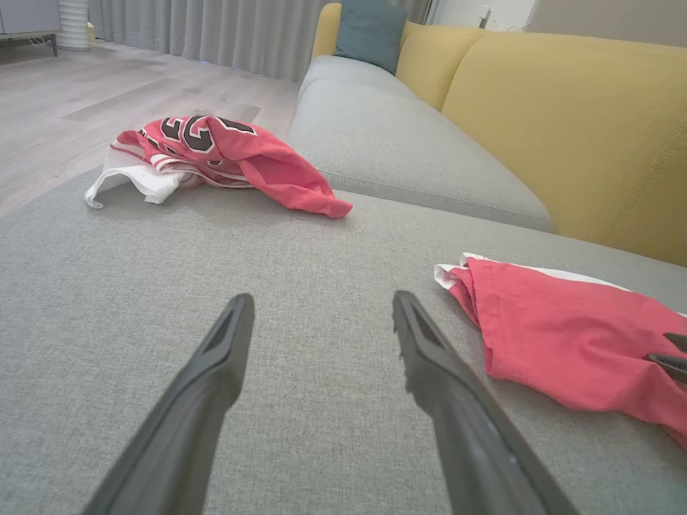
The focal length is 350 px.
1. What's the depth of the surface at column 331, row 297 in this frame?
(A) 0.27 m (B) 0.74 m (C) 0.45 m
(A)
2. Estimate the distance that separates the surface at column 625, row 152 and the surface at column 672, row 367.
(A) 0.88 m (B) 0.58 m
(B)
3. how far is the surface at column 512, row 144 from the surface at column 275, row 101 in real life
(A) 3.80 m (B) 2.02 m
(B)
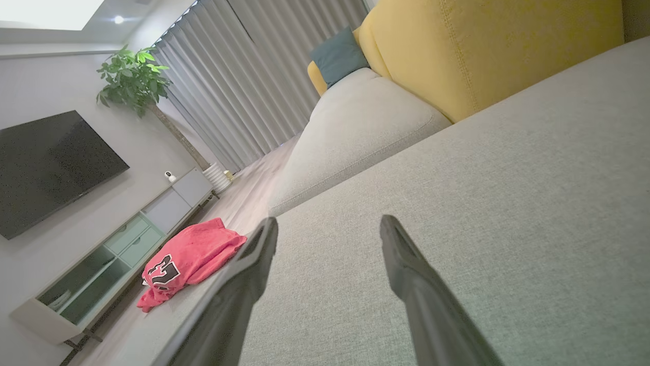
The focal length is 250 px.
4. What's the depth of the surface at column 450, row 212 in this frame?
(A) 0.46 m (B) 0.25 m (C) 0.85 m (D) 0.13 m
(B)
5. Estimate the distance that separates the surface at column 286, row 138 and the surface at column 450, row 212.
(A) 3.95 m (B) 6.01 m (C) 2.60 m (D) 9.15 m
(A)
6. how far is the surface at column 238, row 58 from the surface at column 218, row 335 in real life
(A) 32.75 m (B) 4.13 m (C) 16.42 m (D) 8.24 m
(B)
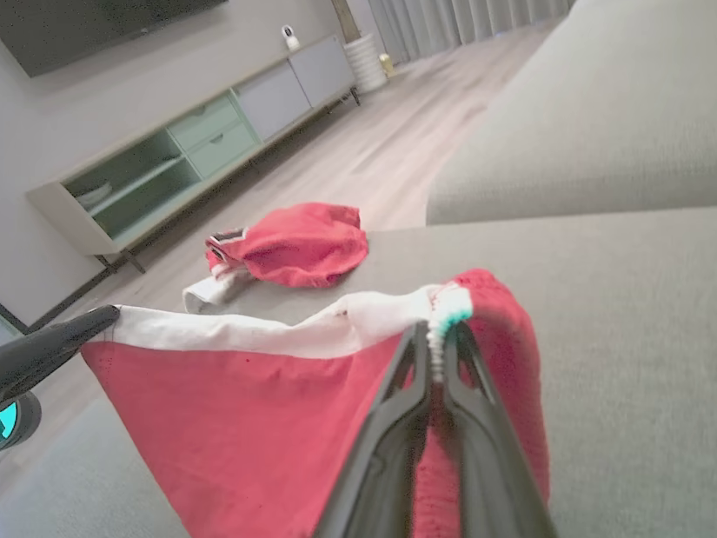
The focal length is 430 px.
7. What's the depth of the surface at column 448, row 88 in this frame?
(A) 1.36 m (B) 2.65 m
(B)
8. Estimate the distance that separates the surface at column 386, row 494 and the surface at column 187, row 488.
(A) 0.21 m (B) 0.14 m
(A)
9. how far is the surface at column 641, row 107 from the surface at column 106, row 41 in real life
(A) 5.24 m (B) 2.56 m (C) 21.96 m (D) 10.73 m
(B)
